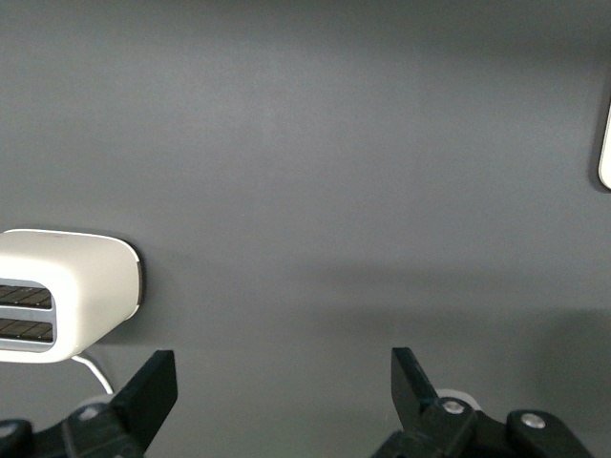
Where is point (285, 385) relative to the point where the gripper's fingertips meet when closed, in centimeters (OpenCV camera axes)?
(-2.7, 18.9, 44.2)

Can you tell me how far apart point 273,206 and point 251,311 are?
0.17 m

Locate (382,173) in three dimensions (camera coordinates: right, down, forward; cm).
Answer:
(10.9, -8.8, 54.4)

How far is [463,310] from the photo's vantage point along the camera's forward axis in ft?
1.89

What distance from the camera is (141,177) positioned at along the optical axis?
1.826 ft

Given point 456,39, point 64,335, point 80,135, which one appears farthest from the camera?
point 80,135

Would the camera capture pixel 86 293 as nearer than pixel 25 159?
Yes

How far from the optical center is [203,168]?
551 millimetres

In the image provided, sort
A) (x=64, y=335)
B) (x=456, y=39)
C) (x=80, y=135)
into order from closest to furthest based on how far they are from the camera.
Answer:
1. (x=64, y=335)
2. (x=456, y=39)
3. (x=80, y=135)

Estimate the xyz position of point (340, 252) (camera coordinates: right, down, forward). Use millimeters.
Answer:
(49, 29, 566)

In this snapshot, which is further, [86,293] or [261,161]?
[261,161]

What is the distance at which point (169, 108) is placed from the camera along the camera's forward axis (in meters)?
0.54

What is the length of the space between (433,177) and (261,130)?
0.862 ft

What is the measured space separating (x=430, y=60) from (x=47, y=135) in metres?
0.57

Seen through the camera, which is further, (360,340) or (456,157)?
(360,340)

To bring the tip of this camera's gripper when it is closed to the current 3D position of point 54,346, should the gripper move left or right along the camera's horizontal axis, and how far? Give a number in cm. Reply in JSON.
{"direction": "left", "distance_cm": 28.8}

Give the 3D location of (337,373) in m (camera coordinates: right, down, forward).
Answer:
(0.047, 0.228, 0.599)

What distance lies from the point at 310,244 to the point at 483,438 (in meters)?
0.47

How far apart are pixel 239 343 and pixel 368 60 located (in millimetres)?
470

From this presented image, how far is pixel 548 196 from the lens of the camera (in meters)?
0.54

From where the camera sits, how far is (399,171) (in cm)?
54.3

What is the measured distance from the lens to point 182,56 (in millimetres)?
526

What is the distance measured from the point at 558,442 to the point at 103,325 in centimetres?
52.1

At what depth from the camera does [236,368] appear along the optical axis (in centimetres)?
60.4

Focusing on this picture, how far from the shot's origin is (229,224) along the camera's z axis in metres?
0.56

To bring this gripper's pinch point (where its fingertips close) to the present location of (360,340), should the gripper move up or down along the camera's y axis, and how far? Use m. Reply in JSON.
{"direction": "down", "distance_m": 0.108}

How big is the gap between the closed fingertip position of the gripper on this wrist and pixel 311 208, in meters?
0.41
